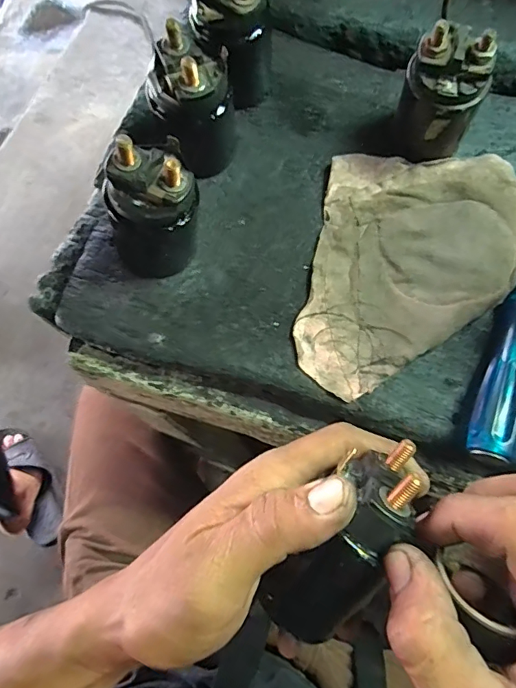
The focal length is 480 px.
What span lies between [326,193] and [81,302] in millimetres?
176

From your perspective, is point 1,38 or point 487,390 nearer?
point 487,390

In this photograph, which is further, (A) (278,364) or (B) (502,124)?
(B) (502,124)

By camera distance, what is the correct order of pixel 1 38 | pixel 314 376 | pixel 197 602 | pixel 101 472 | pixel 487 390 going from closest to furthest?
pixel 197 602 → pixel 487 390 → pixel 314 376 → pixel 101 472 → pixel 1 38

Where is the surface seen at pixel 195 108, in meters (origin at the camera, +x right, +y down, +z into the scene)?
(-0.034, -0.135, 0.279)

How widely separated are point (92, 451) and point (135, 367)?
0.284 m

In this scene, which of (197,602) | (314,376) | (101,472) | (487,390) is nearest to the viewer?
(197,602)

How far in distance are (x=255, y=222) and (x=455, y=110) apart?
14.2 centimetres

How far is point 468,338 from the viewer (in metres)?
0.294

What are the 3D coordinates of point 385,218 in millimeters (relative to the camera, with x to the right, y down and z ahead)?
(86, -83, 312)

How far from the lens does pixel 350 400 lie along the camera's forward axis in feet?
0.939

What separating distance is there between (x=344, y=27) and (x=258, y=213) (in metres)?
0.174

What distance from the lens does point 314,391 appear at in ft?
0.958

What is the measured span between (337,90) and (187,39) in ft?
0.410

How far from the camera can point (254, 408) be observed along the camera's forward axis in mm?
312

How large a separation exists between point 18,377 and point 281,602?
1.194 meters

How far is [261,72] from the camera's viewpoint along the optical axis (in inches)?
13.11

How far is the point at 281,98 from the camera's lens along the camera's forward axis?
0.351m

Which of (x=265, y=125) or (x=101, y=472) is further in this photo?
(x=101, y=472)

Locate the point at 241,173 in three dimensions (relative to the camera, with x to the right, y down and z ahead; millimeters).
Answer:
(-10, -120, 340)

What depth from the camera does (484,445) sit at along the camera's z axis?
0.251 meters

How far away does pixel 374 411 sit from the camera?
0.935 ft

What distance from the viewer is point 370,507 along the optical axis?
0.187m
